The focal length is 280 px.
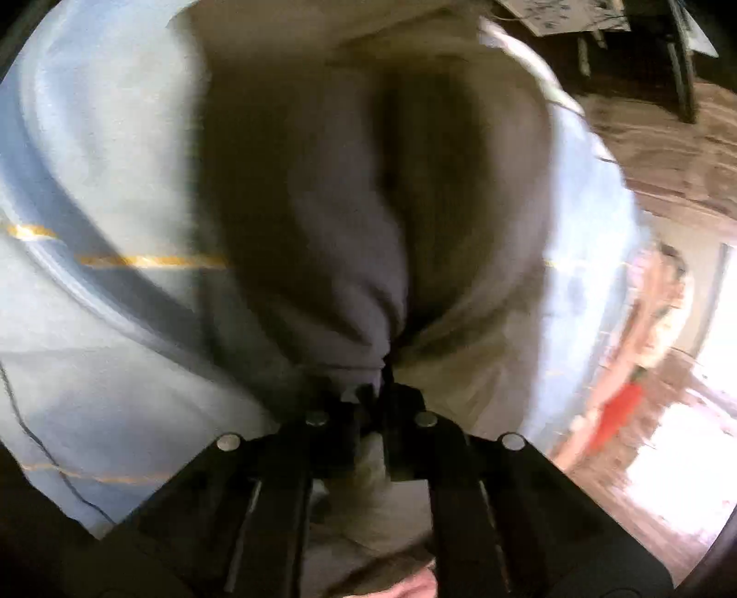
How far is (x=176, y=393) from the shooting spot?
12.3 cm

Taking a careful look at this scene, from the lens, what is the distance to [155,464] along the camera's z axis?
13.2cm

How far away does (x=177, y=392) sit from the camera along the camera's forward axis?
0.123 m

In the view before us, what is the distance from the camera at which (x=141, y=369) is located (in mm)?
112

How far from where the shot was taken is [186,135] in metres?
0.083

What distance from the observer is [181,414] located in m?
0.128

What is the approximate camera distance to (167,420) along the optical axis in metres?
0.125

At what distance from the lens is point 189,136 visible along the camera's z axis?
84mm
